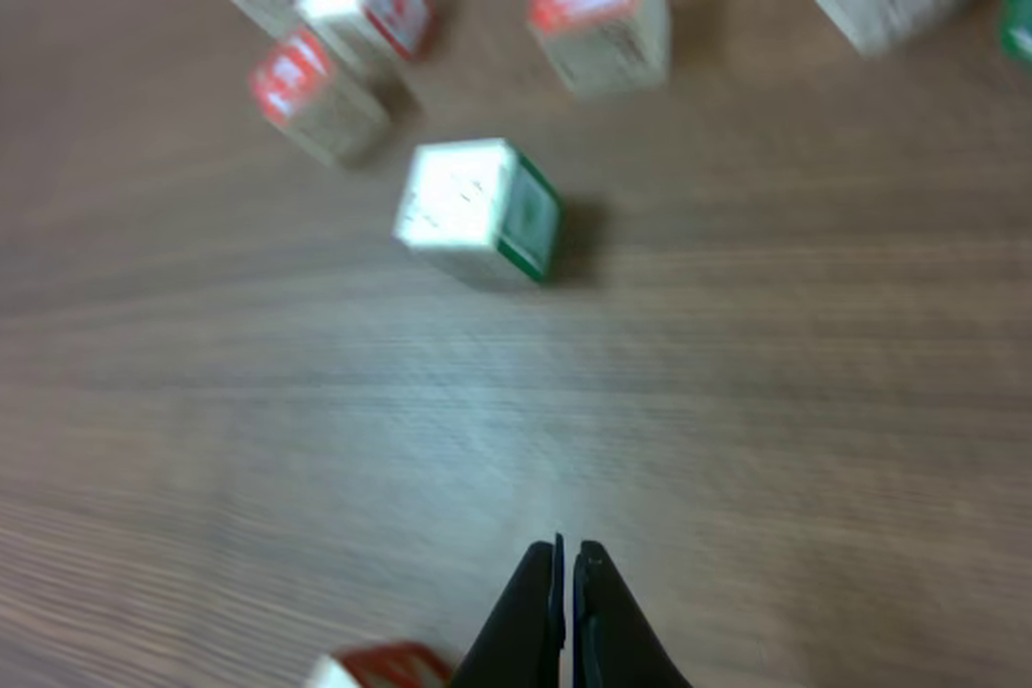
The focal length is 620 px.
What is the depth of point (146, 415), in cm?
24.6
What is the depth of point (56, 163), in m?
0.35
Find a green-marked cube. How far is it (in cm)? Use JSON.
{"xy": [478, 226], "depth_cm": 16.1}
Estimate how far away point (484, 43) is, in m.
0.23
